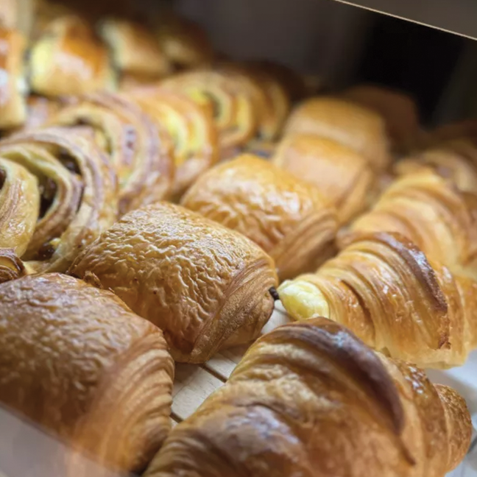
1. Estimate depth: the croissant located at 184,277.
Looks like 416 millimeters.
